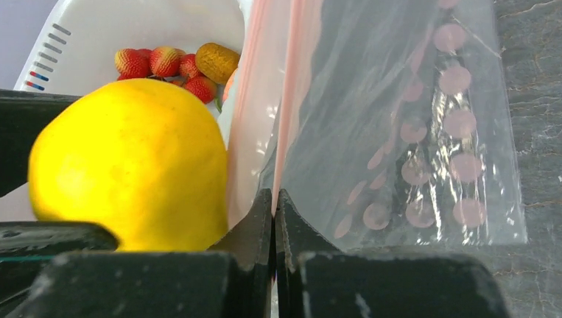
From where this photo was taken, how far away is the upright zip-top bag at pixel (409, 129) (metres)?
0.324 metres.

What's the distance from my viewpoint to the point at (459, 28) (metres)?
0.326 metres.

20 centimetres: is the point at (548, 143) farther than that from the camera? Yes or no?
Yes.

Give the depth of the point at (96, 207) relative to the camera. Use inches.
3.8 inches.

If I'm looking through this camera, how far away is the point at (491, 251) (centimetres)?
27.7 centimetres.

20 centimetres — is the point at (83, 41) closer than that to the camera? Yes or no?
No.

